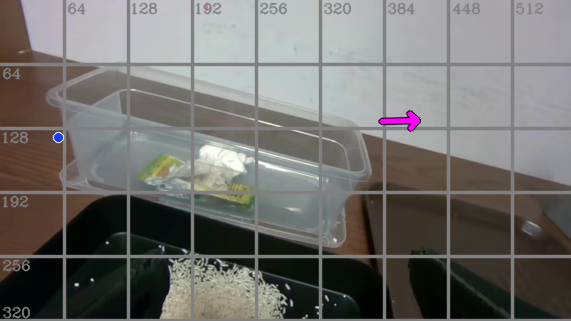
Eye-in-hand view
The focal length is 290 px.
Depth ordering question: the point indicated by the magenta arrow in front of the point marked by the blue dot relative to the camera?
no
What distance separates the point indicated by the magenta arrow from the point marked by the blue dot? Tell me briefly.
It's about 0.616m.
